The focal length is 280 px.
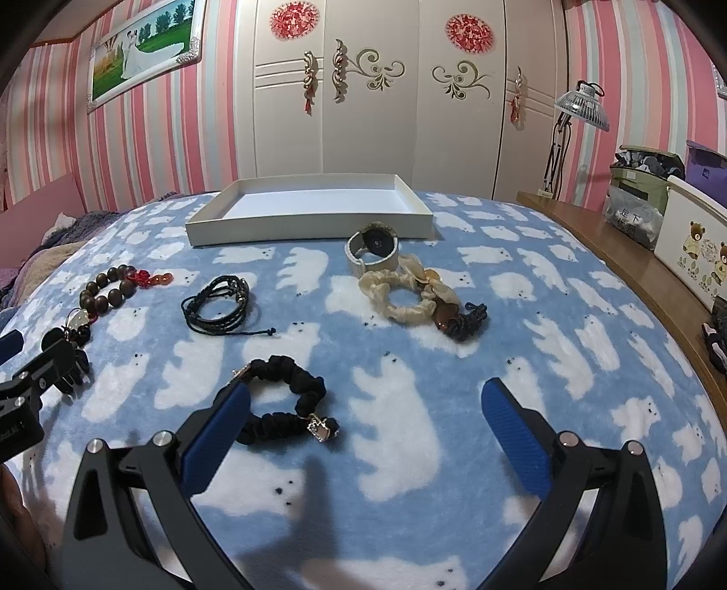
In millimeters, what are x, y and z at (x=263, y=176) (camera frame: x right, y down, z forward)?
(-463, -562, 1144)

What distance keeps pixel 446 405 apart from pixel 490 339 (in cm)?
7.7

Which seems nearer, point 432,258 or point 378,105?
point 432,258

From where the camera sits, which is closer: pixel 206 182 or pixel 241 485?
pixel 241 485

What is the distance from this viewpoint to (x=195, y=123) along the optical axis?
1.401m

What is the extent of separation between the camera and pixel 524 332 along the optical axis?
0.214 m

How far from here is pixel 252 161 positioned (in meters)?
1.097

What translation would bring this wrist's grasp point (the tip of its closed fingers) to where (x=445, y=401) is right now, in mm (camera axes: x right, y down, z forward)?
(50, 29, 34)

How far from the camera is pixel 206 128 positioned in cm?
143.6

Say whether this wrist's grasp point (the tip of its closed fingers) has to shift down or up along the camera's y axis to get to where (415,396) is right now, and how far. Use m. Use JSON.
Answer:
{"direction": "down", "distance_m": 0.025}

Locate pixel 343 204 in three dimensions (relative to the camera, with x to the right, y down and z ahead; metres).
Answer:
(-0.036, -0.160, 0.454)

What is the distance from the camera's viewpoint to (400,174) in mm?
1158

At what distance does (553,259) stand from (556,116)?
1.236 m

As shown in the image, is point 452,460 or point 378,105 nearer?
point 452,460

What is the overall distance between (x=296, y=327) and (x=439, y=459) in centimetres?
14.1

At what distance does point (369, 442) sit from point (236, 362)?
108 mm

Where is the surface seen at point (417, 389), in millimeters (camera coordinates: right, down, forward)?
(34, 59, 171)

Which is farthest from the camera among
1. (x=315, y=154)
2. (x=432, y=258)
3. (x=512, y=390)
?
(x=315, y=154)

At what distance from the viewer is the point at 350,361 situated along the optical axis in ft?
0.621

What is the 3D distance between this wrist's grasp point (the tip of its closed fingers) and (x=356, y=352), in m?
0.067

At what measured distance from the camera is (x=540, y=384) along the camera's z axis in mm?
170

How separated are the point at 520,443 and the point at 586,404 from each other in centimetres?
14.6

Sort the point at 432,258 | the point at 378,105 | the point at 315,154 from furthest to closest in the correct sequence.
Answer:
the point at 315,154 → the point at 378,105 → the point at 432,258

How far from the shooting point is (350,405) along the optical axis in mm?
161

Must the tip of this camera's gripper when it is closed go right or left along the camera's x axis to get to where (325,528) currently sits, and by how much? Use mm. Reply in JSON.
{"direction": "left", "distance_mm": 20}

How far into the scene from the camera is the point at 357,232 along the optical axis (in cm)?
31.1

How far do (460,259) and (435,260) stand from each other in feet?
0.107
